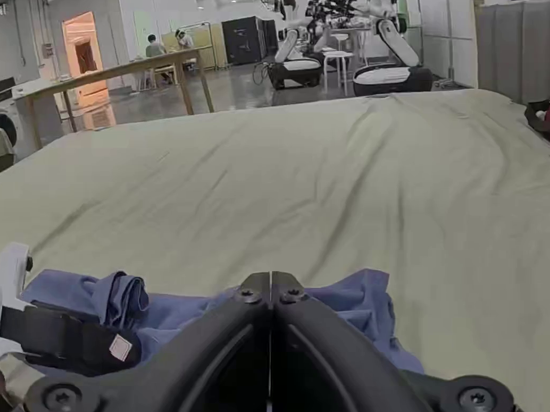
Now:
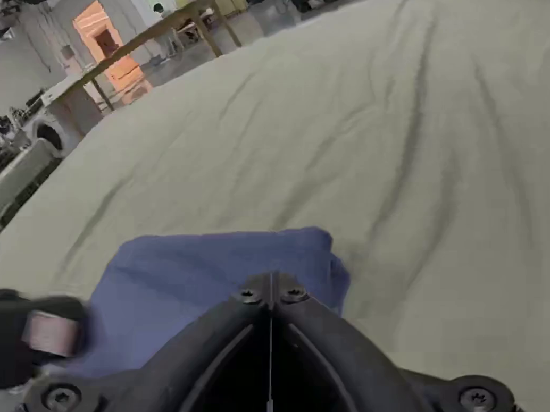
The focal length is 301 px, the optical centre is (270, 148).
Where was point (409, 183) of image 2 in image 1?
[326, 264]
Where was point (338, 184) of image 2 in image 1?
[275, 255]
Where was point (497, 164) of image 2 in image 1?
[393, 263]
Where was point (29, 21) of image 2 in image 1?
[23, 6]
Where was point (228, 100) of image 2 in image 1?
[196, 161]
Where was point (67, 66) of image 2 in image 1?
[42, 65]
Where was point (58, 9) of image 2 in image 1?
[54, 6]
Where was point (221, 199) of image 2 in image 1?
[180, 245]
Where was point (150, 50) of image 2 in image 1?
[124, 78]
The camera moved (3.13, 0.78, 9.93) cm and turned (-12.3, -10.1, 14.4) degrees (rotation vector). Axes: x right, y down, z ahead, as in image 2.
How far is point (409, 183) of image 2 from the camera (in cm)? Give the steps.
Same point in image 1: (326, 264)
Lens distortion: too large to triangulate
Estimated depth ≈ 24.1 cm
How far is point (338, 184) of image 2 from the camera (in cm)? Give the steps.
Same point in image 1: (275, 255)
Lens distortion: small
With the camera's turn undone = (275, 255) rotated by (12.3, 10.1, -14.4) degrees = (345, 178)
Disparity in x = 345 - 338 = 7 px, too small to triangulate
Estimated depth ≈ 28.1 cm
